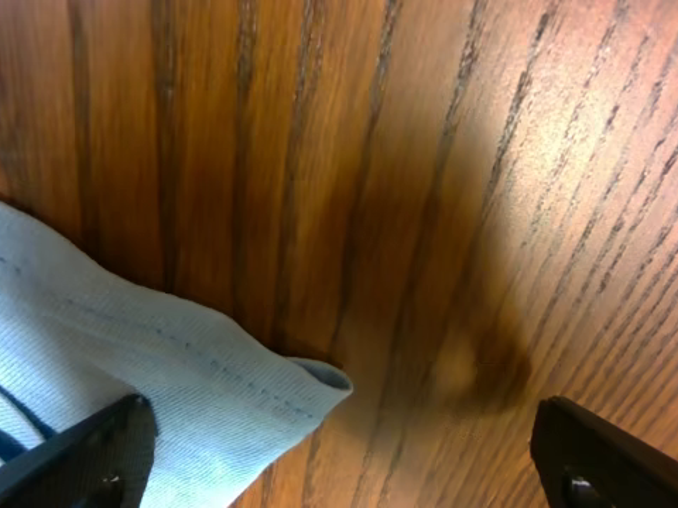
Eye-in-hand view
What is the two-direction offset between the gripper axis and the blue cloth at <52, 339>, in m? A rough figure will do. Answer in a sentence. The in-plane displacement between the gripper axis and the blue cloth at <52, 339> amounts to 0.05 m left and 0.02 m up.
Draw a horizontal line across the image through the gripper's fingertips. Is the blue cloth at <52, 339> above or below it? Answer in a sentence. In the image, the blue cloth at <52, 339> is above the gripper's fingertips.
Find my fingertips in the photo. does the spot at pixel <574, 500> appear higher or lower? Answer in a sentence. In the photo, the spot at pixel <574, 500> appears lower than the fingertips.
